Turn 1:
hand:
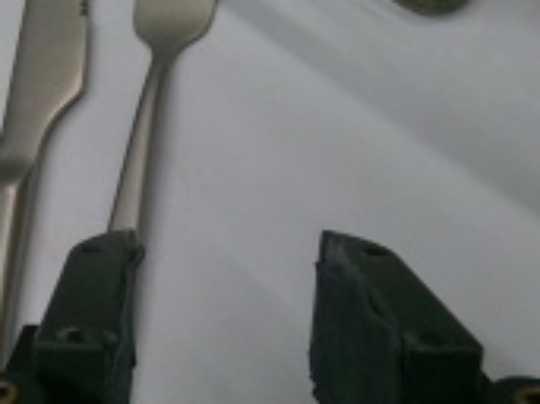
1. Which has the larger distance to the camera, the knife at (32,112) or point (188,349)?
knife at (32,112)
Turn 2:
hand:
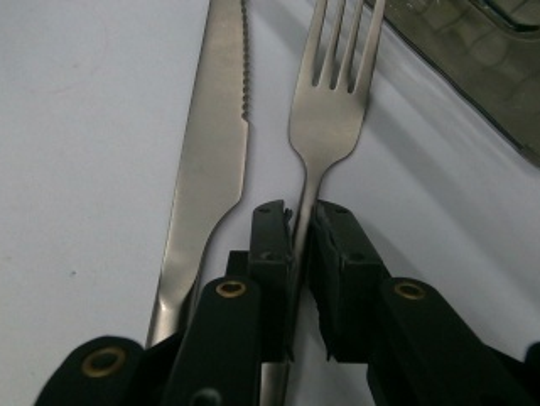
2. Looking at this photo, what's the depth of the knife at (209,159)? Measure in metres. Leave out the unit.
0.118
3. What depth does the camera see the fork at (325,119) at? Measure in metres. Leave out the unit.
0.119
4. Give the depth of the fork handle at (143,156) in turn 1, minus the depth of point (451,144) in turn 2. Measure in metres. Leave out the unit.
0.055
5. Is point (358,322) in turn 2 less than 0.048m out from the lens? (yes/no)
no
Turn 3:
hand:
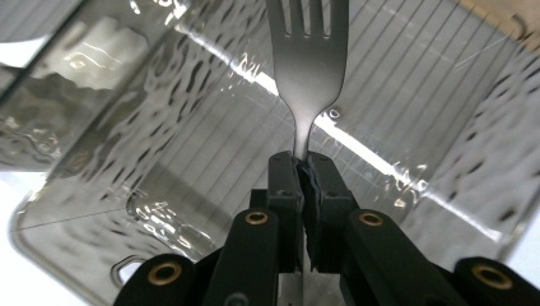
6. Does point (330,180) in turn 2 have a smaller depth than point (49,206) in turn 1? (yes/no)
yes
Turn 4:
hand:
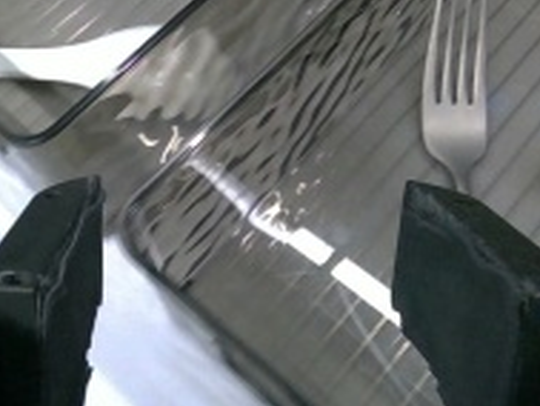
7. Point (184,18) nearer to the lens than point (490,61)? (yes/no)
yes
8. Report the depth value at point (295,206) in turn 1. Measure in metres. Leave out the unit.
0.167
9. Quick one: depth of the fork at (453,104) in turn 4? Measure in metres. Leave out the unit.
0.245
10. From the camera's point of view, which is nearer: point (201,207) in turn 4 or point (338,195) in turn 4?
point (201,207) in turn 4
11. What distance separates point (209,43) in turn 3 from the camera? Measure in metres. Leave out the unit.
0.142
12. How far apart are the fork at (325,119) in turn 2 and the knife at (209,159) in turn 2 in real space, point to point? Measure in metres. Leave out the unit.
0.039
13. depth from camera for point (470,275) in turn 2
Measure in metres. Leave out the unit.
0.109
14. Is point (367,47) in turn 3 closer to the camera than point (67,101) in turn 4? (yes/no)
yes
